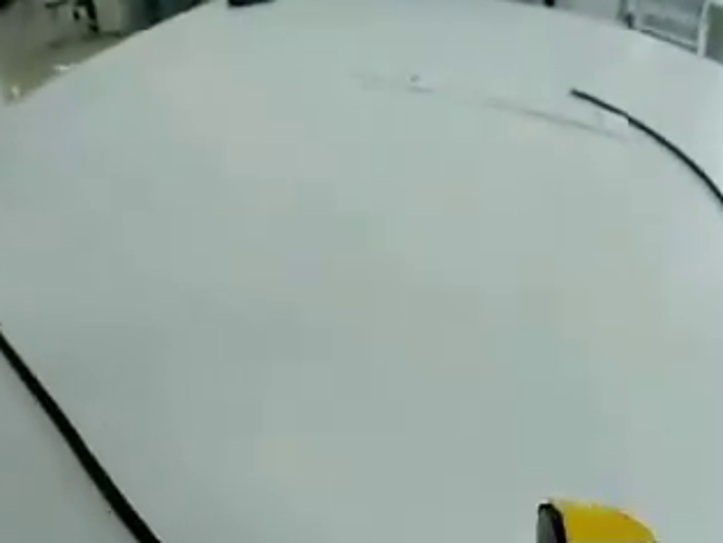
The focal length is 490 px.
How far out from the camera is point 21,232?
301mm

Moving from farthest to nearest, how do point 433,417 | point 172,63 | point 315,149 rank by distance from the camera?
1. point 172,63
2. point 315,149
3. point 433,417

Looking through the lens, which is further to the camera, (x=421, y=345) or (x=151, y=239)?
(x=151, y=239)

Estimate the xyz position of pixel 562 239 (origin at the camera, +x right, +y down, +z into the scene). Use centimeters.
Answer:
(13.4, -2.0, 30.4)

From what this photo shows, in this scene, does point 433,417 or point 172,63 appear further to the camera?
point 172,63

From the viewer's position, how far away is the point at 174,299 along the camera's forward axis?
0.257 metres

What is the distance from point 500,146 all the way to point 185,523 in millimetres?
352

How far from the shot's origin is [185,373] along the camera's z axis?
0.725ft

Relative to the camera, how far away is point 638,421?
0.206 m

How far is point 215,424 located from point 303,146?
0.247 metres

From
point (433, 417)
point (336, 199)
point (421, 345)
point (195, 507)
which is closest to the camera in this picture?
point (195, 507)

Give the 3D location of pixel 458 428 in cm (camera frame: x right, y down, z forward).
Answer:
(4.5, 6.8, 20.6)

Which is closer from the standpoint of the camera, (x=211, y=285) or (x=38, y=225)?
(x=211, y=285)

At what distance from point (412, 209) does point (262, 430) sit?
18.0cm

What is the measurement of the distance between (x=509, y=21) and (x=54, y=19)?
4.254 meters

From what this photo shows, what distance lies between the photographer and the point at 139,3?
2.815m

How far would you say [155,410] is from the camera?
0.204 m

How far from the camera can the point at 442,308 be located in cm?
25.7

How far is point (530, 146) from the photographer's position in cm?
39.2

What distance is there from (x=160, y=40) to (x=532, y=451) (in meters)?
0.743

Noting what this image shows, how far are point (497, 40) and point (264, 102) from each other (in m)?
0.379

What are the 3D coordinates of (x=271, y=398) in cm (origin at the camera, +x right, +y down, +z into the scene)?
(-3.9, 5.8, 21.3)

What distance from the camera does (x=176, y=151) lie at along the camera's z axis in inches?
14.93
